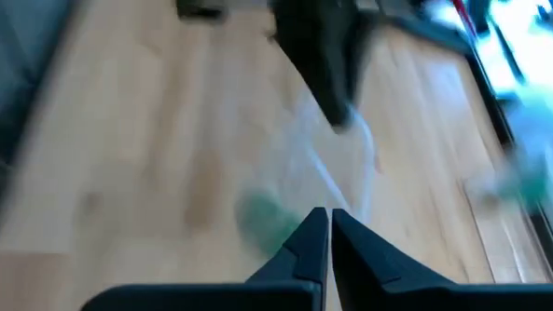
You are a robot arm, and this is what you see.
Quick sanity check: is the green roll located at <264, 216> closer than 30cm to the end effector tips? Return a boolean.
true
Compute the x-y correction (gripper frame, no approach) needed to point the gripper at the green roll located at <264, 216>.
left 5.3cm, down 11.3cm
